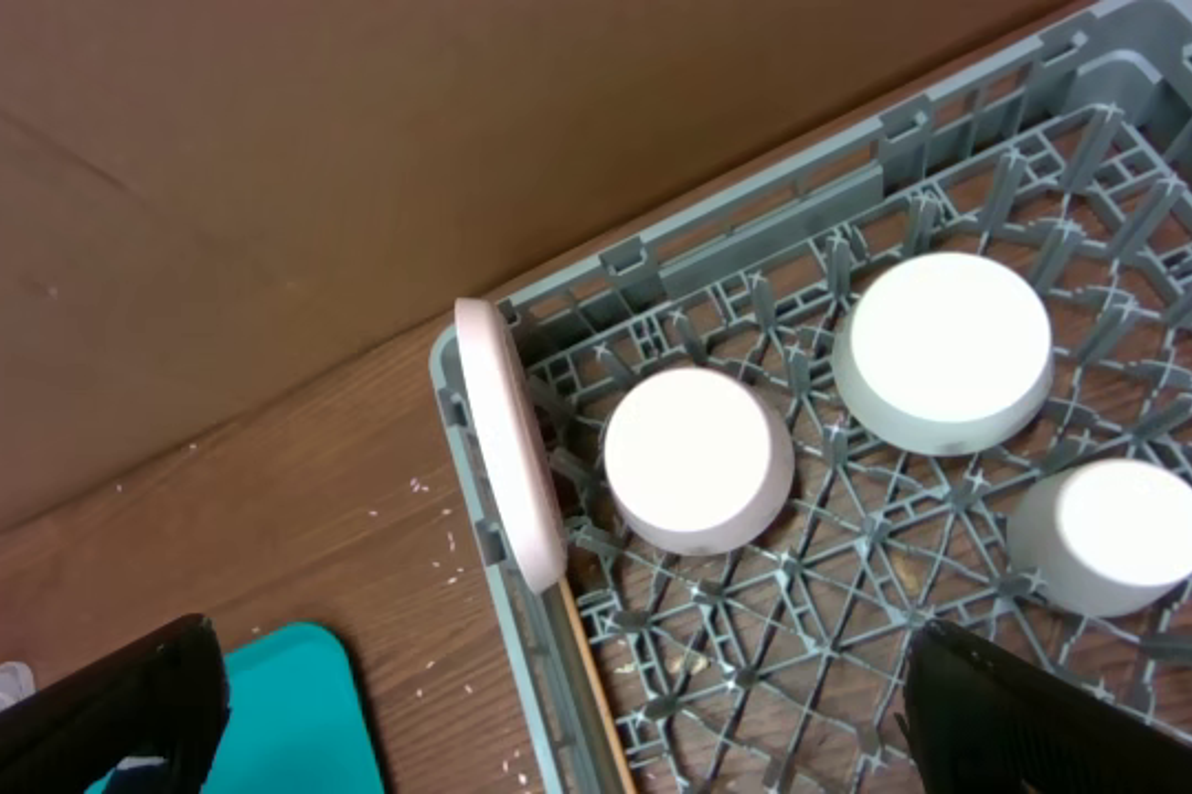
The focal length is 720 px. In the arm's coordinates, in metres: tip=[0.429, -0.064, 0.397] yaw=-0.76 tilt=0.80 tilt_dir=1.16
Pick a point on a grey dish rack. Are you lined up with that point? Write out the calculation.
Grey dish rack: at (791, 640)
Spot straight below the gripper: (768, 631)
Gap right in the picture ~ 0.013 m
Gap up in the picture ~ -0.006 m
Picture right, in the arm's axes = (cos(yaw), sin(yaw)) = (cos(-0.76), sin(-0.76)) = (0.725, -0.689)
Picture up, in the arm's axes = (-sin(yaw), cos(yaw)) = (0.689, 0.725)
Move = gap right * picture right + gap up * picture up = 0.013 * (0.725, -0.689) + (-0.006) * (0.689, 0.725) = (0.005, -0.013) m
Goal = tip + move = (0.429, -0.064) + (0.005, -0.013) = (0.434, -0.077) m
Distance to move = sqrt(0.005**2 + (-0.013)**2) = 0.014 m
Lined up (within 0.02 m)? 0.014 < 0.02, so yes
